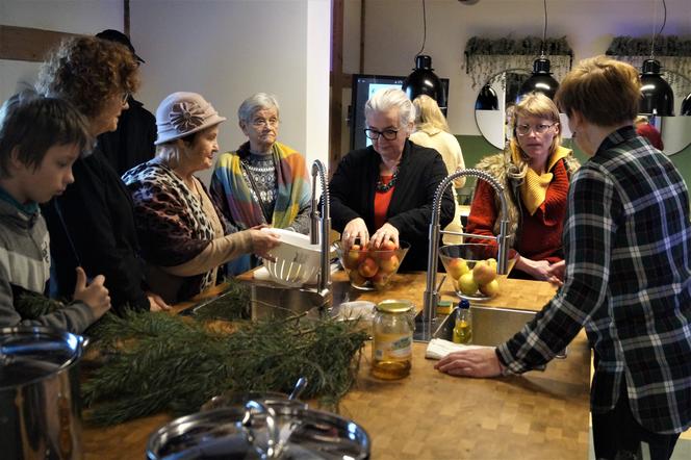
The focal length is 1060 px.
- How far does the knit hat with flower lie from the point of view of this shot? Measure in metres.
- Roughly 4.13 meters.
